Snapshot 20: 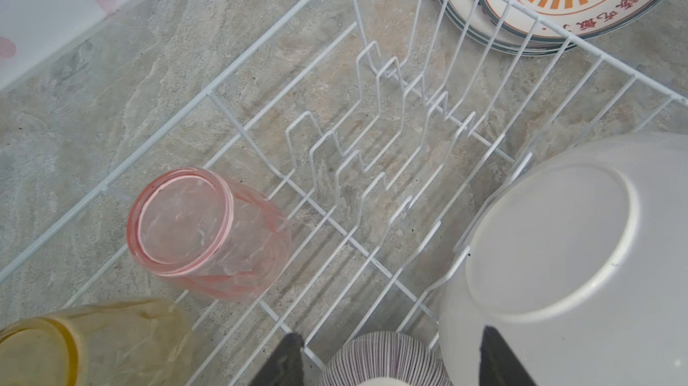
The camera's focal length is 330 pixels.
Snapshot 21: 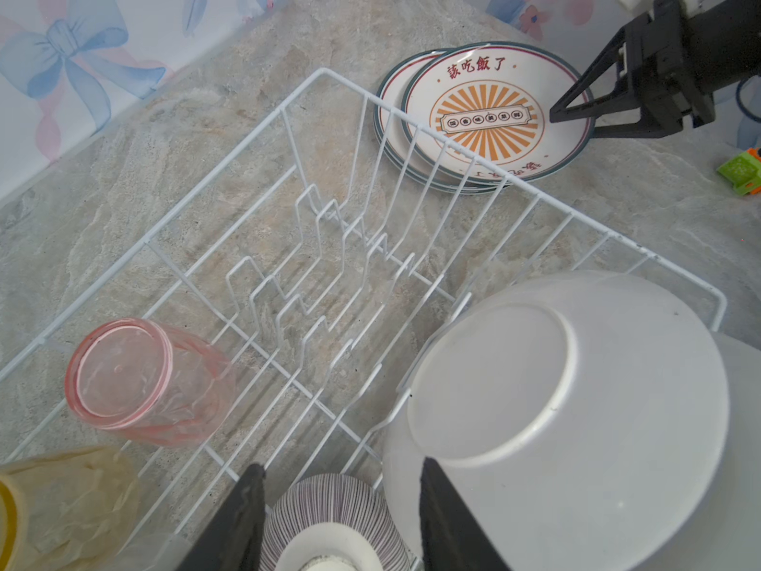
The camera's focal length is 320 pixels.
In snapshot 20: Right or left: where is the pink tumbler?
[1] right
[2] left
[2]
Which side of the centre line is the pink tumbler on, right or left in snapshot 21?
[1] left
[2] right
[1]
